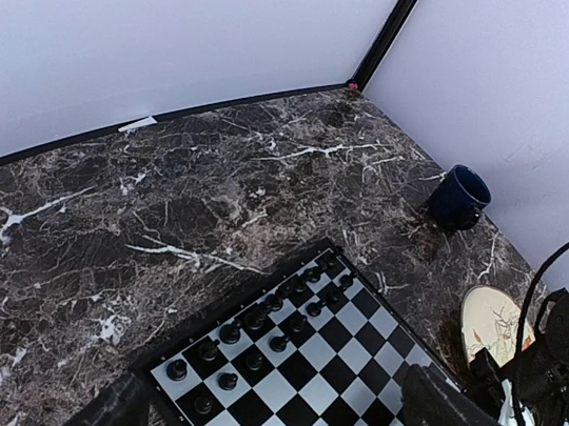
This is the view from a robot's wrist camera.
[request] Find the distance between the dark blue cup at (458,197) and the camera. Measure in inches. Round it.
[reply] 22
[request] Find the distance between the black chessmen at (256,322) and the camera. Measure in inches. Round it.
[reply] 13
[request] Find the distance between pixel (110,175) and the camera. Measure in inches. Round it.
[reply] 16
[request] Find the distance between pixel (325,264) and the camera. Measure in inches. Round it.
[reply] 17
[request] Find the distance between pixel (428,296) and the camera. Measure in inches. Round it.
[reply] 19
